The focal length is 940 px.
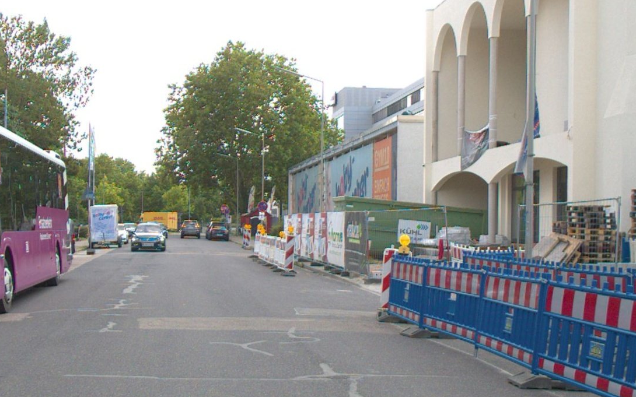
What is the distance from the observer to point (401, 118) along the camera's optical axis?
2089 inches

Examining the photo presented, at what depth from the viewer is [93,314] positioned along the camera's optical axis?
14967 millimetres

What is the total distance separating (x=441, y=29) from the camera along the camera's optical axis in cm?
4631

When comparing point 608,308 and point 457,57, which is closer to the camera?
point 608,308

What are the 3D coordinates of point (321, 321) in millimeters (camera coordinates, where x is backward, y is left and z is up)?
(-14596, -46, -1823)

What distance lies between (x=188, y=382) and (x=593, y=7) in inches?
978

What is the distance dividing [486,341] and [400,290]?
4.16 meters

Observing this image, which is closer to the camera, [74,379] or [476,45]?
[74,379]

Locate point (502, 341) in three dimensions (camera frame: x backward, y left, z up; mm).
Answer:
(-11164, -2153, -1606)

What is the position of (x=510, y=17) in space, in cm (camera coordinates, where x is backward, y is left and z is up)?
(-4612, -923, 831)

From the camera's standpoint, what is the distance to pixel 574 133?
3024 cm

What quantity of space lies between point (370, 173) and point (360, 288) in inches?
1525

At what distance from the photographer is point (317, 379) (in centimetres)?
910

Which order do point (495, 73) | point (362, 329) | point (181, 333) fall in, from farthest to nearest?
1. point (495, 73)
2. point (362, 329)
3. point (181, 333)

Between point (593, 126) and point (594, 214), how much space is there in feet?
18.7

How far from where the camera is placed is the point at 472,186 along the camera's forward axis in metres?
47.7

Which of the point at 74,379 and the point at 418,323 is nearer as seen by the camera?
the point at 74,379

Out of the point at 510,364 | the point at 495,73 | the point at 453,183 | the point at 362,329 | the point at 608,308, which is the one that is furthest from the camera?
the point at 453,183

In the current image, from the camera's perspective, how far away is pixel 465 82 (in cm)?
4778

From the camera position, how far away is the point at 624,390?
26.9ft

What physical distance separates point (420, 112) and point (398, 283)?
38.0 m

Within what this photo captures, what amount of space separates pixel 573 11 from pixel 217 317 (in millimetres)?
19709

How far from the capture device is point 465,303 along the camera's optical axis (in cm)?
1271
